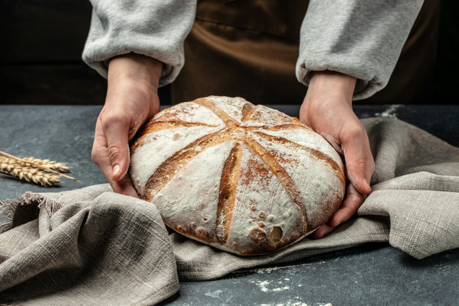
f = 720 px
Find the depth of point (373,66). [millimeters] 948 millimeters.
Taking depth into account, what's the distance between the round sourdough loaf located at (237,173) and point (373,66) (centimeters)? My estimate is 26.5 centimeters.
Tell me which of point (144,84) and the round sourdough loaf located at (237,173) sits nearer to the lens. The round sourdough loaf located at (237,173) sits closer.
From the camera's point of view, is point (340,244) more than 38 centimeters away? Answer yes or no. yes
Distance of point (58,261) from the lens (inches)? Close to 28.2 inches.
